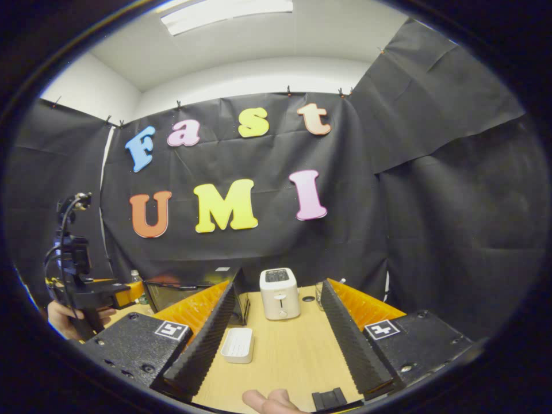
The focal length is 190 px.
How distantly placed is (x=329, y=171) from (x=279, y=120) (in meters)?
0.505

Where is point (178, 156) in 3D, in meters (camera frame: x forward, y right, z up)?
(1.004, -0.610, 0.364)

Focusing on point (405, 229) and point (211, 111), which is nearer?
point (405, 229)

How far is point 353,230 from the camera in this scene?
94.5 centimetres

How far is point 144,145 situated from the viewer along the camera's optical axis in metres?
0.948

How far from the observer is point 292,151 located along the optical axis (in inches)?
40.18

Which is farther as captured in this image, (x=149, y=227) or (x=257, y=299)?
(x=149, y=227)

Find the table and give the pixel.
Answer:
(282, 356)

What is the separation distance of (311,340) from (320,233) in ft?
2.125

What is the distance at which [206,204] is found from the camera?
3.224 feet

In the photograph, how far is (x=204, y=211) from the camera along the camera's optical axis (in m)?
0.976

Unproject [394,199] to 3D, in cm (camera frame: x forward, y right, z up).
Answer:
(81.5, 61.4, 4.6)

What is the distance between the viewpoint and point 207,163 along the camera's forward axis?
3.336 ft

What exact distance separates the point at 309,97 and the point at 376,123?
556mm

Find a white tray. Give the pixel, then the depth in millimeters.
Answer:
(237, 345), 335 millimeters

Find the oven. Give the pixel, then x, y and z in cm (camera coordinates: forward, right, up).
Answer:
[189,291], at (46.6, -26.6, -29.4)

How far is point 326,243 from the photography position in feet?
3.102

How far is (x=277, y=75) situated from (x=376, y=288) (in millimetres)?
1946

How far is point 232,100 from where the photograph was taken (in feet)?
3.574

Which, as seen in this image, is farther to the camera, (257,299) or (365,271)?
(365,271)
